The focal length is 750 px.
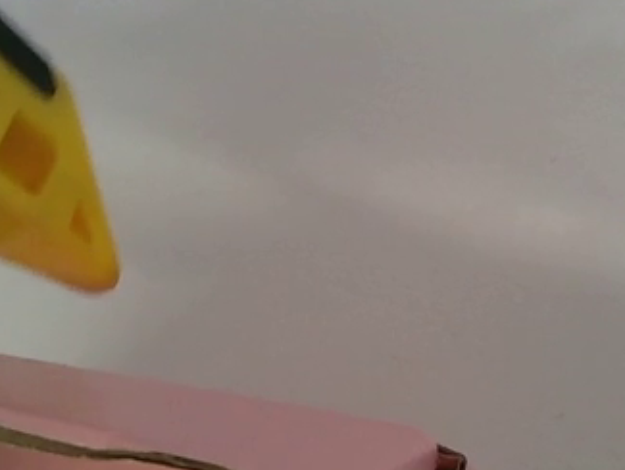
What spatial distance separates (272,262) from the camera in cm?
24.7

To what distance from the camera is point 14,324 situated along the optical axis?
271 millimetres

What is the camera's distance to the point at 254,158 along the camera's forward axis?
0.887 ft

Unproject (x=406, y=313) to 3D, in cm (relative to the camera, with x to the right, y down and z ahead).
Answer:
(2.8, 2.3, 22.3)

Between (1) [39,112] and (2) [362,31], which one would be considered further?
(2) [362,31]

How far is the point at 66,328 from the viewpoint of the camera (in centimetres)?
26.3

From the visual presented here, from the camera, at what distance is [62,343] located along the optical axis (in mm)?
261

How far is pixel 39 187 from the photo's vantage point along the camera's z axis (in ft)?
0.375

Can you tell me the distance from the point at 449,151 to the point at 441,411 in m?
0.087

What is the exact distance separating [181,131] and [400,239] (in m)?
0.100

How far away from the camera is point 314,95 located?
0.904 feet

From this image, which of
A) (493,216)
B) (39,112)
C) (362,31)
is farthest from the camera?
(362,31)

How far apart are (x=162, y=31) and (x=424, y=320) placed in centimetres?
17.3

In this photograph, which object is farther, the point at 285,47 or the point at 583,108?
the point at 285,47

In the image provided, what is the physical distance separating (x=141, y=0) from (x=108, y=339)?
0.505 ft

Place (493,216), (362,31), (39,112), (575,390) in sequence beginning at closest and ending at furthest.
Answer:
(39,112) < (575,390) < (493,216) < (362,31)

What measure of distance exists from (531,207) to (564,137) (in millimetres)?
26

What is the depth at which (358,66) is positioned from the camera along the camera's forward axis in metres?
0.275

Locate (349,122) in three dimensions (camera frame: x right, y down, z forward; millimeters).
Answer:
(13, -39, 264)

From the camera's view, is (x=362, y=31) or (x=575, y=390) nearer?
(x=575, y=390)

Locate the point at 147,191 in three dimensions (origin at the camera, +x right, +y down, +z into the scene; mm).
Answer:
(-59, -15, 280)

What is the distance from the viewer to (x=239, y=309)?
243 mm
